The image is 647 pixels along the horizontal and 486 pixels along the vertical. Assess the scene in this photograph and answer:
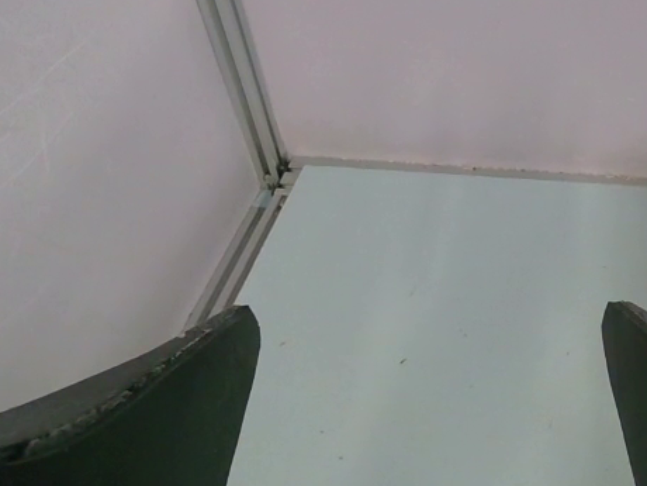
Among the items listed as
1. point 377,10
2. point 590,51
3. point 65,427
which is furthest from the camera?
point 377,10

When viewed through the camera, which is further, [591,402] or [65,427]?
[591,402]

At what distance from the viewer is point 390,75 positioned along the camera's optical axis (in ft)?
2.060

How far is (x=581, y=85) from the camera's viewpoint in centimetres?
56.3

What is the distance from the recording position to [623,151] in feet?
1.965

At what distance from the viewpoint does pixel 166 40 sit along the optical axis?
0.574 meters

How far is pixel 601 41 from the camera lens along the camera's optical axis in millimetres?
525

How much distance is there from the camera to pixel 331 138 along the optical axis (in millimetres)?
718

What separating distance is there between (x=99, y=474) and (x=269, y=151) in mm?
672

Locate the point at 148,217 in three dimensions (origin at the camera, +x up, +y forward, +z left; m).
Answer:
(0.023, 0.576, 0.152)

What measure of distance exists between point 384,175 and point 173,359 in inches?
22.91

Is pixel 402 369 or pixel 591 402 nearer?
pixel 591 402

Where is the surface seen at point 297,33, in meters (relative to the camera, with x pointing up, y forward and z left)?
(0.213, 0.631, 0.024)

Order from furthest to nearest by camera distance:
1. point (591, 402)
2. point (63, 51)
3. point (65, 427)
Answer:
point (63, 51) → point (591, 402) → point (65, 427)

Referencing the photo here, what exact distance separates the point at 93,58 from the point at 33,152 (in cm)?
9.0

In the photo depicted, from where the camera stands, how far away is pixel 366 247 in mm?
607

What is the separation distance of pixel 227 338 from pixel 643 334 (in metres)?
0.087

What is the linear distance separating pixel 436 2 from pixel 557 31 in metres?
0.116

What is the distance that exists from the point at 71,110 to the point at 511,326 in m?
0.384

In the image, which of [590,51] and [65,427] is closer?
[65,427]

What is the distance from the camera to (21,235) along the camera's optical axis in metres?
0.456

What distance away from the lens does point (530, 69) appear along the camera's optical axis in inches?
22.43

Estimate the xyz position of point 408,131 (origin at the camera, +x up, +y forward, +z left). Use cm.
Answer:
(12.5, 67.4, -9.7)
